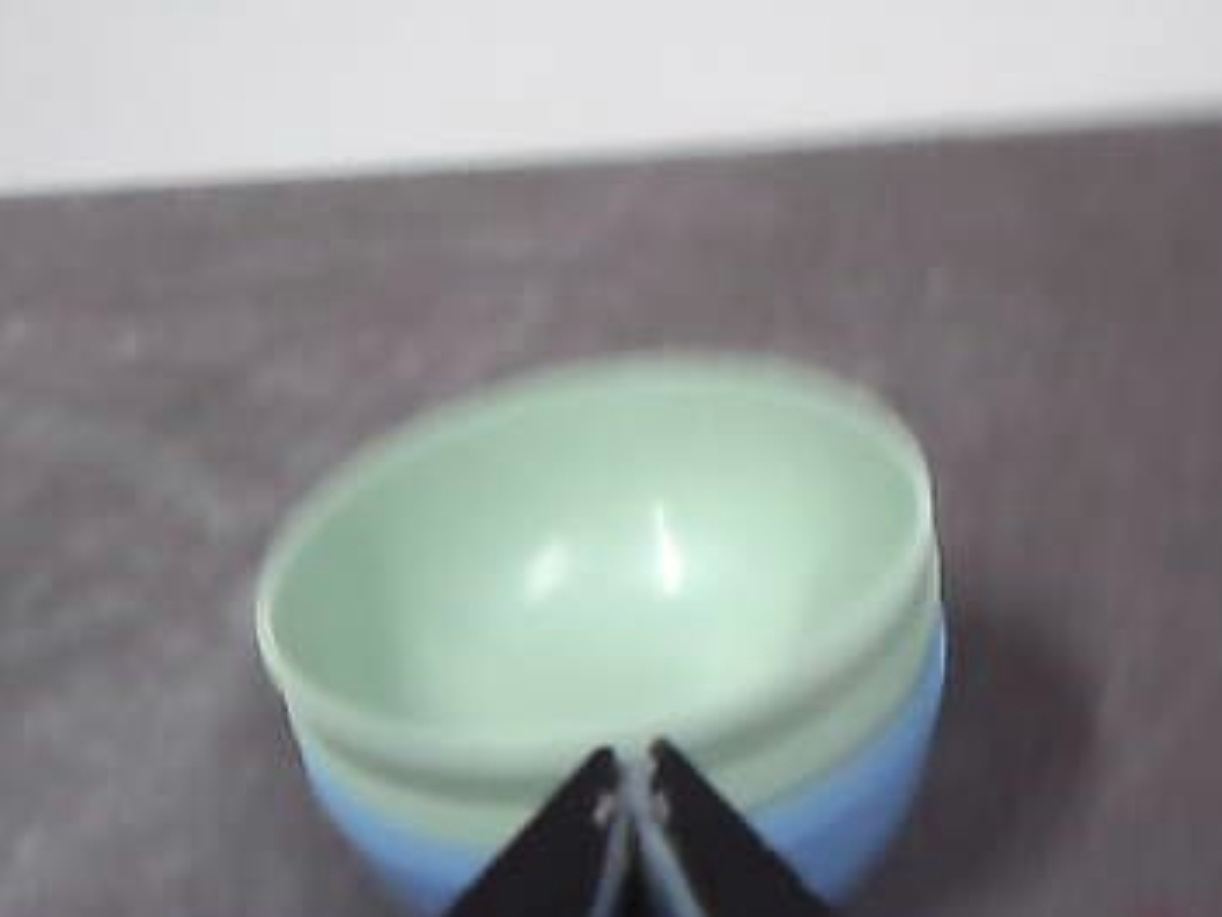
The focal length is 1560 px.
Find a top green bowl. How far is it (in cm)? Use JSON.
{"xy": [591, 567], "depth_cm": 40.0}
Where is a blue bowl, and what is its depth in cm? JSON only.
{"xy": [869, 783], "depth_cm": 29.0}
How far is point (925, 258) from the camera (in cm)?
62.6
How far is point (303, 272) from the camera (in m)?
0.733
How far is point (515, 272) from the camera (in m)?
0.690
